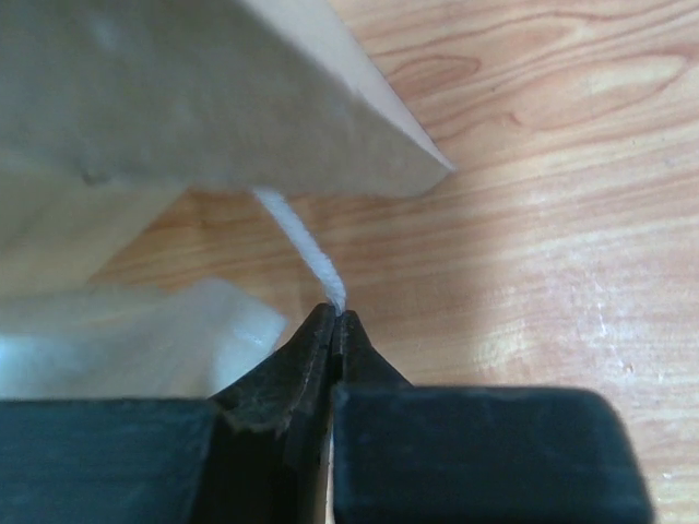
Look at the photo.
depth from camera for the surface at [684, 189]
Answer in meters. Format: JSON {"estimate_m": 0.122}
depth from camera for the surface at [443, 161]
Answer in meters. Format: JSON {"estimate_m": 0.136}
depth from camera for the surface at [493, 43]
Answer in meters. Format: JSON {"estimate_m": 0.131}
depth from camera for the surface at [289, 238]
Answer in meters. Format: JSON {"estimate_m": 0.153}
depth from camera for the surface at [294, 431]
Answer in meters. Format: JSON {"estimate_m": 0.062}
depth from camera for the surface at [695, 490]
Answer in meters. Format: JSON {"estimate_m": 0.129}
